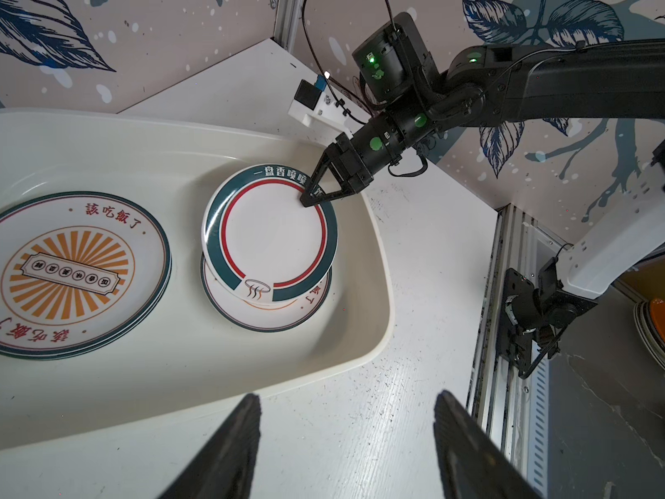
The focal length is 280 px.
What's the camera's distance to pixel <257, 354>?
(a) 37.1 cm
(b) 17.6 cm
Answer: (a) 37.1 cm
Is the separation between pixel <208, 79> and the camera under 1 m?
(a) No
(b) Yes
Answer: (b) Yes
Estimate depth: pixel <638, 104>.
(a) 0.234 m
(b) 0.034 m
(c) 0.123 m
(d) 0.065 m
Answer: (a) 0.234 m
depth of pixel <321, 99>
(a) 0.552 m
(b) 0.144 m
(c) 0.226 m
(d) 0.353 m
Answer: (d) 0.353 m
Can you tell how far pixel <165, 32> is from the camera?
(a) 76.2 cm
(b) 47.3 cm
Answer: (b) 47.3 cm
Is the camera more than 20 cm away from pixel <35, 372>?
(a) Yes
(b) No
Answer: (a) Yes
